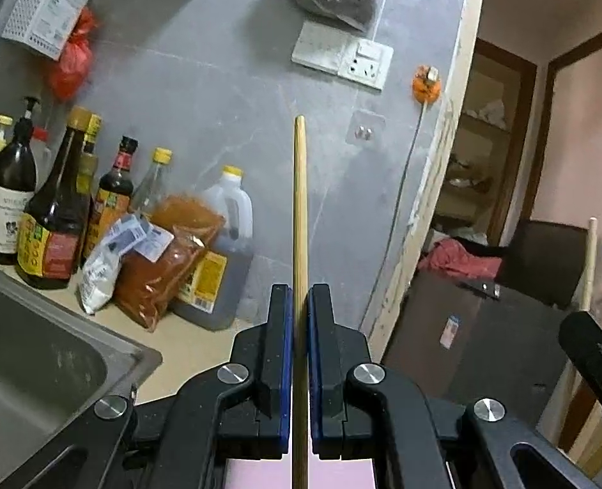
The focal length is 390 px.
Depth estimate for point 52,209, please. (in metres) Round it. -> Estimated at 0.47 metres.
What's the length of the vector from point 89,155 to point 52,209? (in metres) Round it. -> ~0.14 metres
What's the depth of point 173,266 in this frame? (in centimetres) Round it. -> Roughly 54 centimetres.
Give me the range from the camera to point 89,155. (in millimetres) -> About 561 millimetres from the camera.
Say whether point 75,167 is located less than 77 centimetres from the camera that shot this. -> yes
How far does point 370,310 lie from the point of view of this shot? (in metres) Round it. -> About 0.70 metres from the camera.
